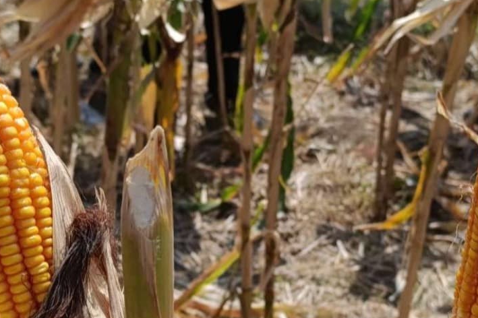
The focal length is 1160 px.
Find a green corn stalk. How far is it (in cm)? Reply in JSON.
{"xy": [147, 285], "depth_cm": 56.8}
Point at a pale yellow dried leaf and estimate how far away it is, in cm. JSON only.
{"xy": [431, 9], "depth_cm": 91.6}
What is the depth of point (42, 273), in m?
0.613
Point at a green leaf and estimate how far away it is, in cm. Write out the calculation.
Pixel: (287, 153)
Edge pixels: (282, 209), (290, 84)
Size in pixels = sqrt((290 - 282)^2 + (209 - 84)^2) = 125 px
Actual size ≈ 15.3 cm
Distance from the camera = focal length * actual size / size in pixels = 1160 * 15.3 / 125 = 142.0 cm
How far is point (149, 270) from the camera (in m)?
0.565
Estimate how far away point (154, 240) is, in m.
0.561
